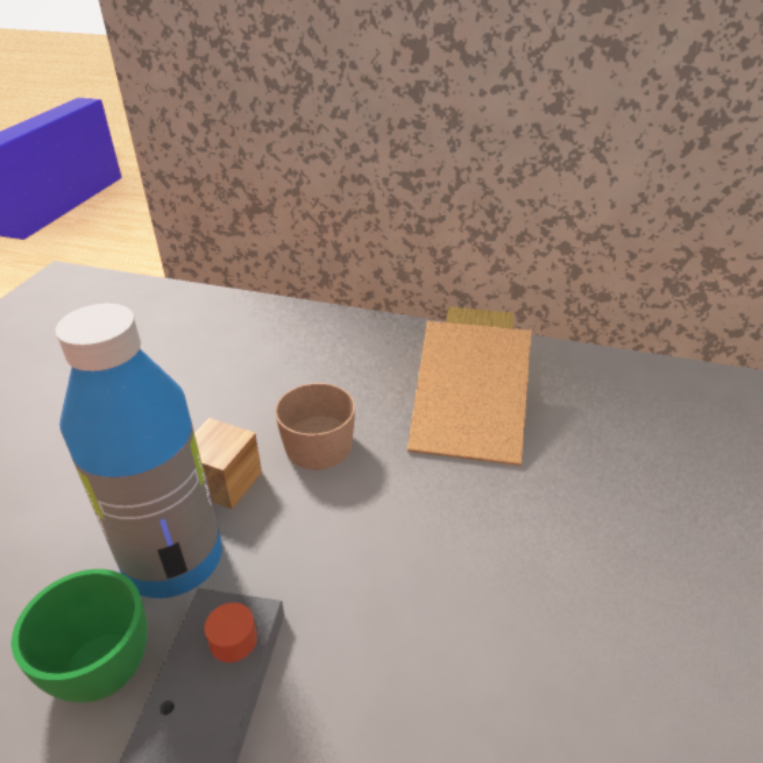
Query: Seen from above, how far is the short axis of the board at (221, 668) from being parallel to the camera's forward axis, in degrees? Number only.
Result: 80
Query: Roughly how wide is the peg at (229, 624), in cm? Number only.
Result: 2
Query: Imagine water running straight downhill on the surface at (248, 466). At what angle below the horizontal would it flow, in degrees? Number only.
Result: 90
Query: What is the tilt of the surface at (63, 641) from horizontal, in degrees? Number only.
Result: 67
